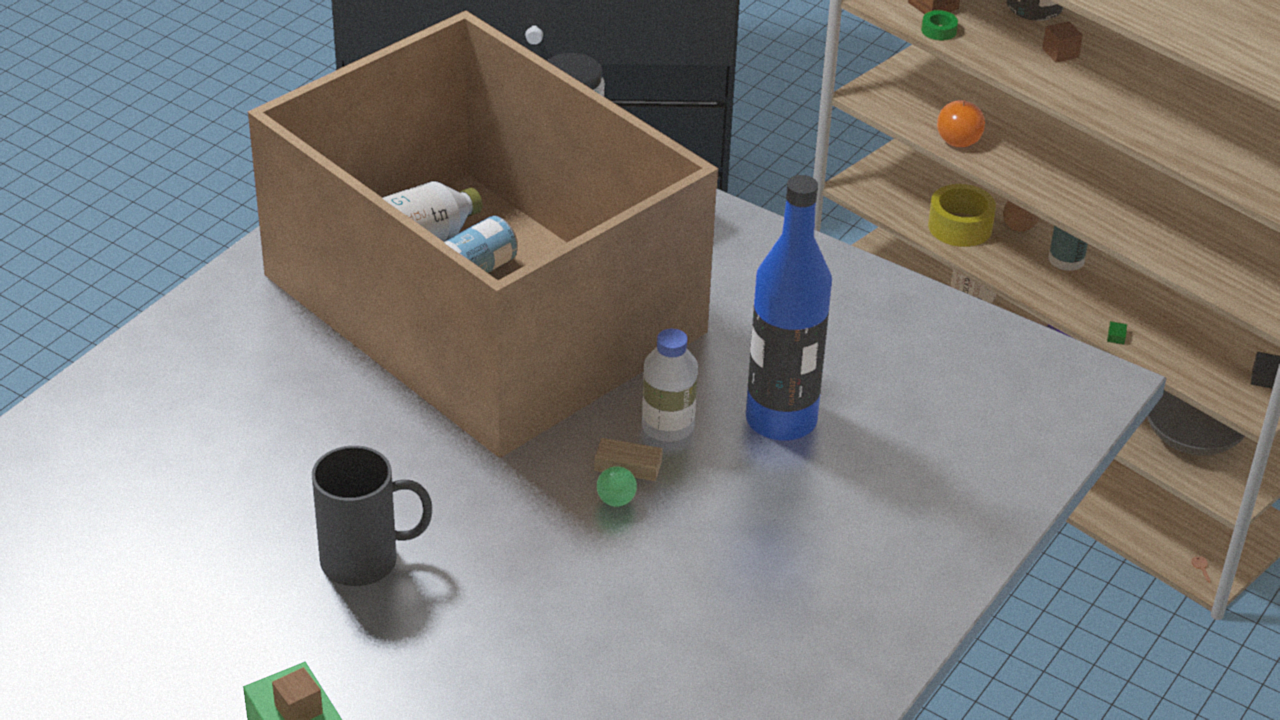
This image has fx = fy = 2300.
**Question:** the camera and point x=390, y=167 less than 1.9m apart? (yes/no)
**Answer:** no

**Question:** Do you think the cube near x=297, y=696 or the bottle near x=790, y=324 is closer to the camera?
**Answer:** the cube

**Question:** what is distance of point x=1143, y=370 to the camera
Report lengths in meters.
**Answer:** about 2.48m

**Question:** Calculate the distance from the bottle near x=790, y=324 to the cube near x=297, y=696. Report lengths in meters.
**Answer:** about 0.64m

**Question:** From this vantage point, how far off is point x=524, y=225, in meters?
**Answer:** about 2.64m

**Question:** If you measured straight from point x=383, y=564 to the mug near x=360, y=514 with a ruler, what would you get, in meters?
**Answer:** about 0.08m

